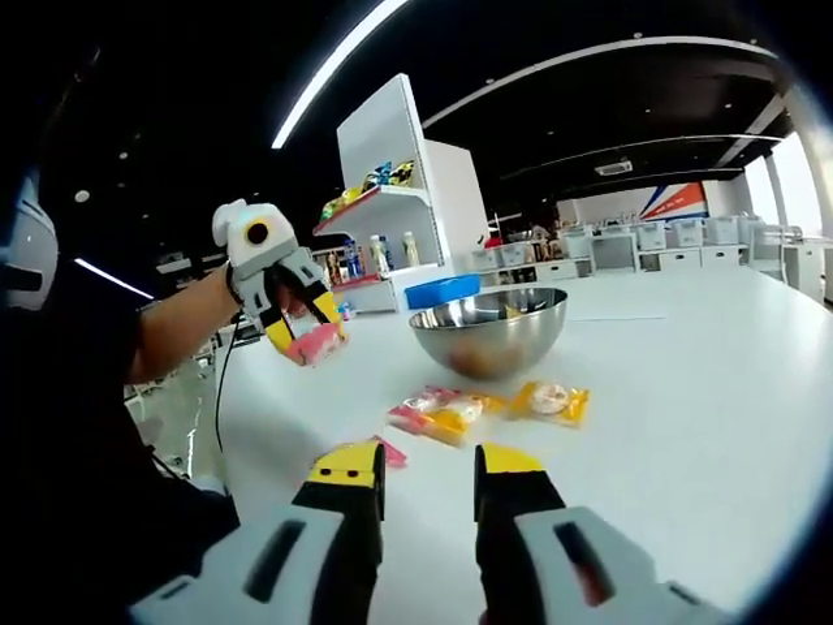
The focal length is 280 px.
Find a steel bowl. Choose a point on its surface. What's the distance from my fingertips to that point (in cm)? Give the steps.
Where the fingertips would meet: at (451, 425), depth ≈ 12.8 cm
Steel bowl: at (490, 331), depth ≈ 25.0 cm
Ahead = object depth − fingertip depth = 25.0 − 12.8 = 12.2 cm
Right of the fingertips ≈ 4.6 cm
Down from the fingertips ≈ -3.9 cm
Total distance = √(ahead² + right² + down²) = √(12.2² + 4.6² + (-3.9)²) = 13.6 cm
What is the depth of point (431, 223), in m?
1.280
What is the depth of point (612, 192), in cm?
561.7
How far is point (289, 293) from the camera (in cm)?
27.5
